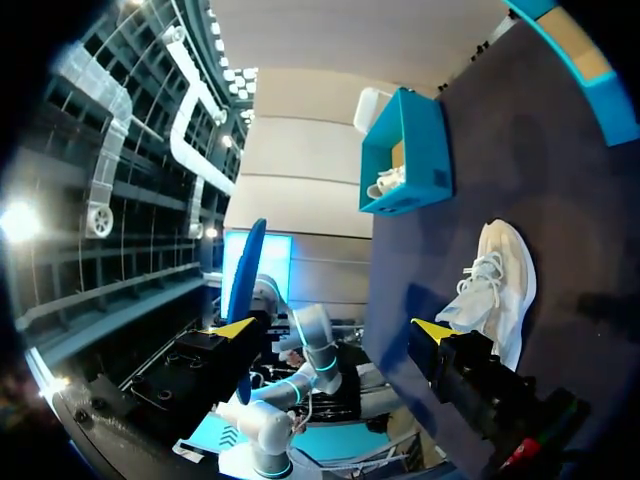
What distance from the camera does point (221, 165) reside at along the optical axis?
5.37 metres

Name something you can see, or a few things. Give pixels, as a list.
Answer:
- laces [472, 285]

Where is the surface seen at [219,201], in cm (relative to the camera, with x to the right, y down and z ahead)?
(-379.9, -147.7, 614.6)

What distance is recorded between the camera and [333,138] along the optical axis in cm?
228.3

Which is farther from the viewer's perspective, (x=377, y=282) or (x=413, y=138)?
(x=377, y=282)

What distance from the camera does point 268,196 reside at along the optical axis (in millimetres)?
2072

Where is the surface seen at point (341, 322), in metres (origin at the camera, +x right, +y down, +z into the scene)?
(0.079, 0.816, 2.146)

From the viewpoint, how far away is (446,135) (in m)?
0.45

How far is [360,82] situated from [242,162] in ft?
5.00

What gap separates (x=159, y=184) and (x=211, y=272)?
129.43 inches

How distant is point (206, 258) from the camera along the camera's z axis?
5983mm

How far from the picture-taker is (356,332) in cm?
206.7

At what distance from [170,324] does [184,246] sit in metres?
2.48

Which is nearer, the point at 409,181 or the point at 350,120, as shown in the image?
the point at 409,181

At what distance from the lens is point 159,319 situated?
12.844 ft

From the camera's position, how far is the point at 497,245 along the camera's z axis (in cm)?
25.5

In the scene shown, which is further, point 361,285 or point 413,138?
point 361,285

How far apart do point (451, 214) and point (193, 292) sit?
7.15 meters
